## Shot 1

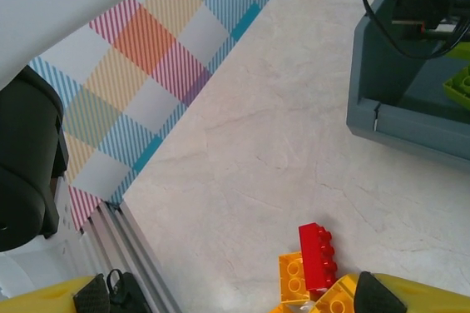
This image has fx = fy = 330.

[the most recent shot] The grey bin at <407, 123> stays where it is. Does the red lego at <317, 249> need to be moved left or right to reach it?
right
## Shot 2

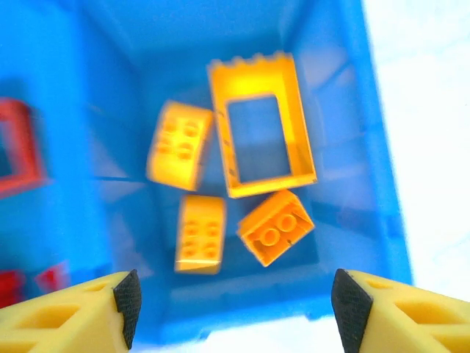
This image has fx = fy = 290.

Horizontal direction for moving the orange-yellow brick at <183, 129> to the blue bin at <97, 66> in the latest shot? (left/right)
left
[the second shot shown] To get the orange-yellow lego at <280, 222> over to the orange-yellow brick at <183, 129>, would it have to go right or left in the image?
left
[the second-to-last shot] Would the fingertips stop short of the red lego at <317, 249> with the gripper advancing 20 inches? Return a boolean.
False
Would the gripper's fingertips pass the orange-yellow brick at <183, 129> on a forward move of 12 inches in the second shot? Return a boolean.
True
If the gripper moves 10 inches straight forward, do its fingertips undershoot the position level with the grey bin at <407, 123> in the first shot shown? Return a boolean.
False
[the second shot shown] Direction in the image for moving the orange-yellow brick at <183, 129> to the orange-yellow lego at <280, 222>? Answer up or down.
down
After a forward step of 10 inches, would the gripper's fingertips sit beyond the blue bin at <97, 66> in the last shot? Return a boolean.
True
